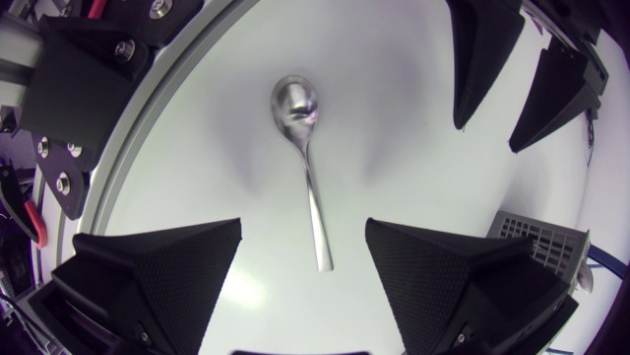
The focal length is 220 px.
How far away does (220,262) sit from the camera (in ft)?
0.270

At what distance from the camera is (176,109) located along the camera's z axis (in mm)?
126

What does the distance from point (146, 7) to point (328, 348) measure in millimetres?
288

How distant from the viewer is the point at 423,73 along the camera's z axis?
0.146m

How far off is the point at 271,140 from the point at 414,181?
10.6 cm

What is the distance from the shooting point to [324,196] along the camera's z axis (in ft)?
0.469

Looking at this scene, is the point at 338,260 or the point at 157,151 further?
the point at 338,260

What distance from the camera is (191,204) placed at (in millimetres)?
132

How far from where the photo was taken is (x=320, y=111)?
138mm

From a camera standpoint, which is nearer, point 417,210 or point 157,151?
point 157,151

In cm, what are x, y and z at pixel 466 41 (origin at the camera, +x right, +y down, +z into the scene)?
(7.4, -5.7, 7.2)

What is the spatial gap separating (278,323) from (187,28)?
210mm

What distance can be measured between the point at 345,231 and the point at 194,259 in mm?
105

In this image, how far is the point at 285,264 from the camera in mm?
143

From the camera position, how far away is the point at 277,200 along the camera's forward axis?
0.139m

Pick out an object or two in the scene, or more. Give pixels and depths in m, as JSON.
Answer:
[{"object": "spoon", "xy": [306, 169], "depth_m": 0.139}]

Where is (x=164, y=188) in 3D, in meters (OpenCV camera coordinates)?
(-0.095, 0.015, 0.129)

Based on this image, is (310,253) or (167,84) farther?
(310,253)
